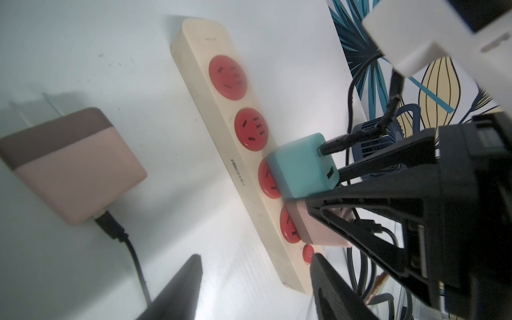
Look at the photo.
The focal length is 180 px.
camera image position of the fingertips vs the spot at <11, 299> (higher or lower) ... higher
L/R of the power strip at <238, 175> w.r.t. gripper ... left
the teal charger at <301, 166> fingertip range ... 0.070 meters
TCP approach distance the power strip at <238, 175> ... 0.073 meters
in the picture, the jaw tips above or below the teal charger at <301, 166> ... below
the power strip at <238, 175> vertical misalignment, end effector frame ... up by 0.005 meters
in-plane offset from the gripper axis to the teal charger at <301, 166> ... right by 0.035 meters; up by 0.022 meters
